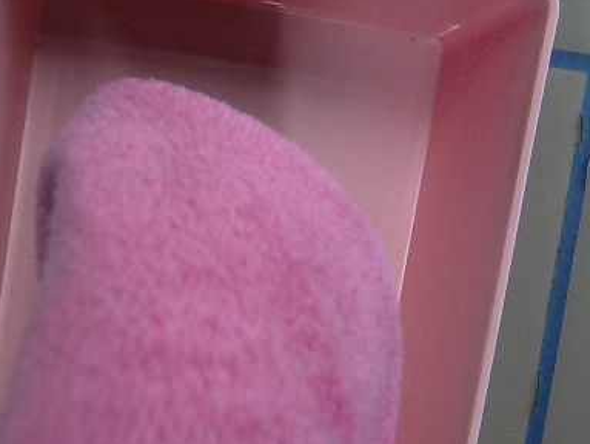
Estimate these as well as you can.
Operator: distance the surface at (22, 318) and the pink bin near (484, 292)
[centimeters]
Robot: About 24.0 centimeters
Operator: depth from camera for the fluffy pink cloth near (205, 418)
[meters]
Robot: About 0.121 meters
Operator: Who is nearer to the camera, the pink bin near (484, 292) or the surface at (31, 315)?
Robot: The pink bin near (484, 292)
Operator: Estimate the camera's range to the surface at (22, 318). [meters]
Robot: About 0.379 meters
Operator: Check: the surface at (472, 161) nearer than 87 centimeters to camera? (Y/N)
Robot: Y
